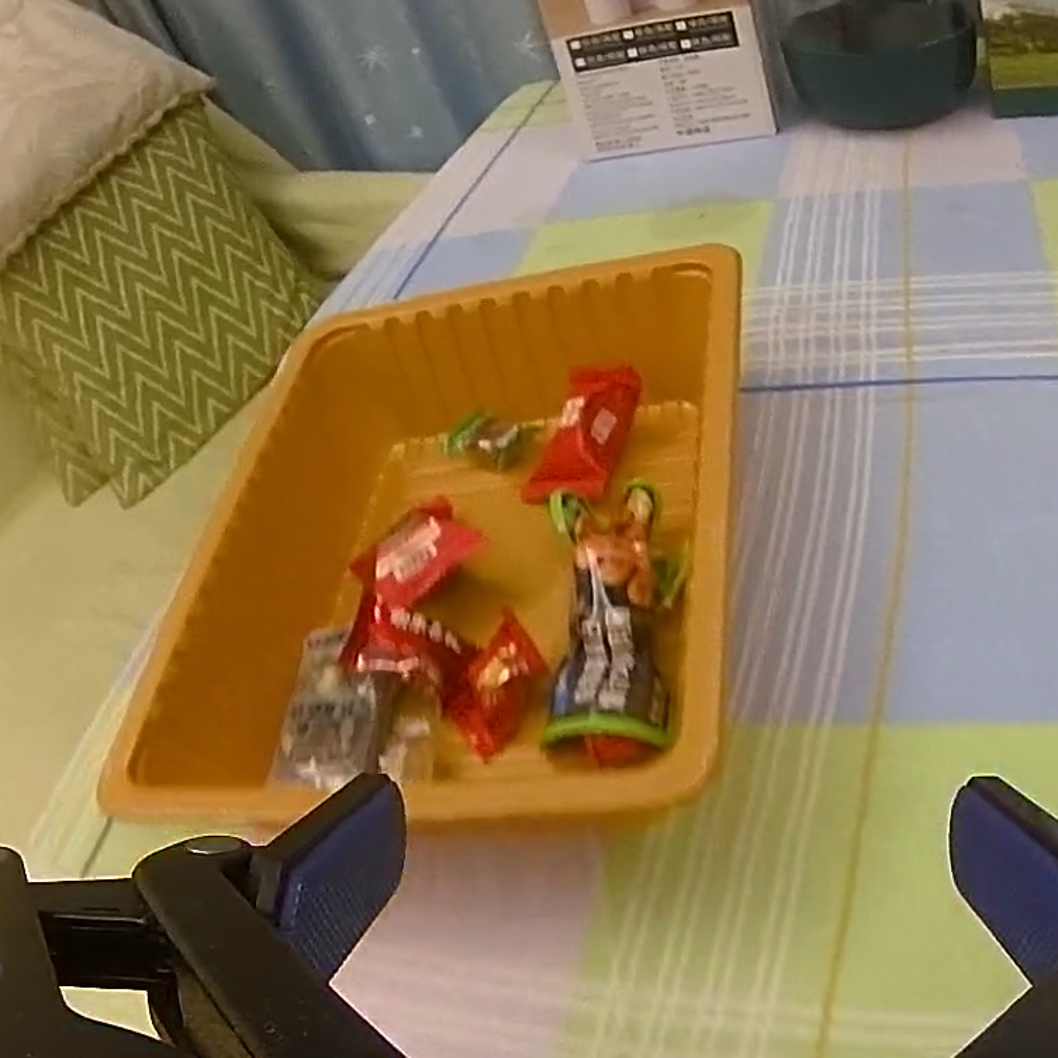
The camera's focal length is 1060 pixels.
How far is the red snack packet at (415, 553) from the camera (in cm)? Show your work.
Actual size ≈ 4.4 cm
Endpoints: (373, 591), (457, 518)
Size in the image = sqrt((457 - 373)^2 + (591 - 518)^2) = 111 px
Distance = focal length * actual size / size in the image = 1060 * 4.4 / 111 = 42.0 cm
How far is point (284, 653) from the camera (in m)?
0.405
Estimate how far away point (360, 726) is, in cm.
36.5
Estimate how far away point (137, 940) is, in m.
0.080
